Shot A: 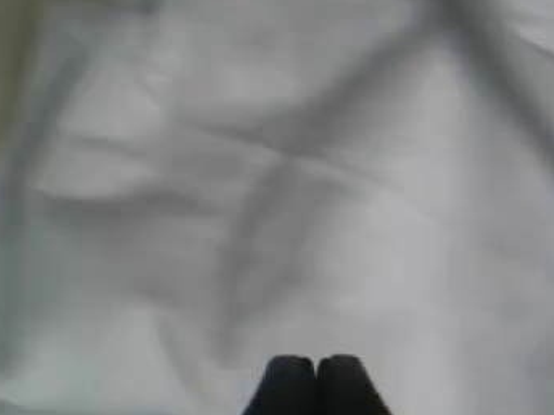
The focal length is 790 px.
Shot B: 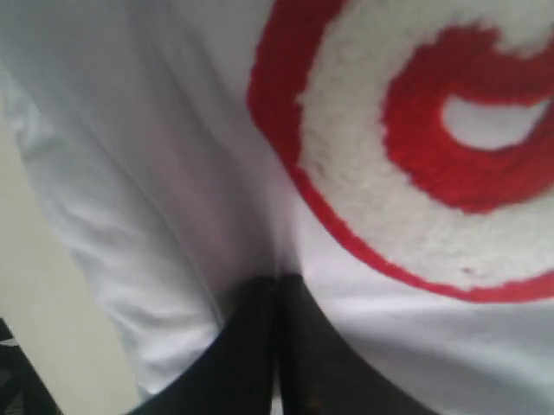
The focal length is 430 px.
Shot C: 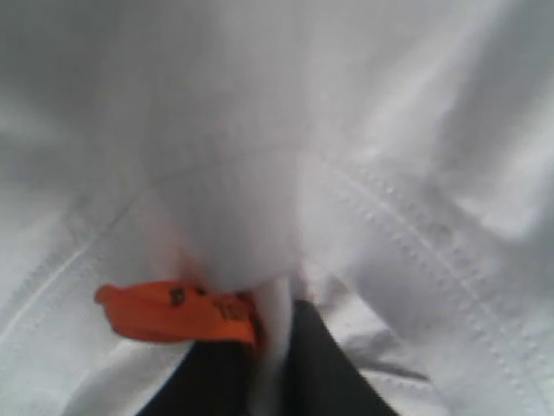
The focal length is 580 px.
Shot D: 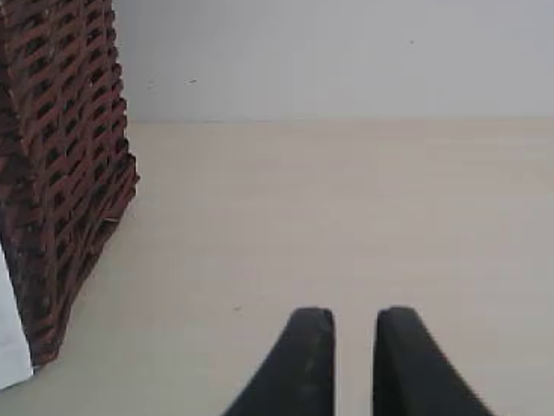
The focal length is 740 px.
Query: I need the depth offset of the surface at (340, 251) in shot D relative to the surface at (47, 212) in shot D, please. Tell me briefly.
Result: About 12.5 centimeters further away.
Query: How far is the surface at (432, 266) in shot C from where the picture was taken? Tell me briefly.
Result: About 11.8 centimeters from the camera.
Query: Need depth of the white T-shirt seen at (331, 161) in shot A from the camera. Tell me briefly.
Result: 30.1 centimeters.
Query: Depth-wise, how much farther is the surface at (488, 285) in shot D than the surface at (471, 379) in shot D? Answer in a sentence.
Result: The surface at (488, 285) in shot D sits 7.1 centimeters further back.
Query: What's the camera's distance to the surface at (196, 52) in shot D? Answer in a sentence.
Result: I'd estimate 71.2 centimeters.
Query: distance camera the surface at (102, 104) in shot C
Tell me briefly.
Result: 10.7 centimeters.
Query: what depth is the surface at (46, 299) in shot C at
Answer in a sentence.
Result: The camera is 11.5 centimeters from the surface at (46, 299) in shot C.
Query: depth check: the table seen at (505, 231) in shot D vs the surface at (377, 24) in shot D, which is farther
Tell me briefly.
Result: Farther: the surface at (377, 24) in shot D
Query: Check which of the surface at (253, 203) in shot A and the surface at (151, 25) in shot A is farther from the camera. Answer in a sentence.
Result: The surface at (151, 25) in shot A is deeper.
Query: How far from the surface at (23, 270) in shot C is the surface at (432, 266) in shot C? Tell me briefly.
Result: Looks like 8.0 centimeters.
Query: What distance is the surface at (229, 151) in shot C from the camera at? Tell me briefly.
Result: Depth: 10.8 centimeters.
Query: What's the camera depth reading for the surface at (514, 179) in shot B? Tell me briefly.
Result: 10.1 centimeters, roughly.
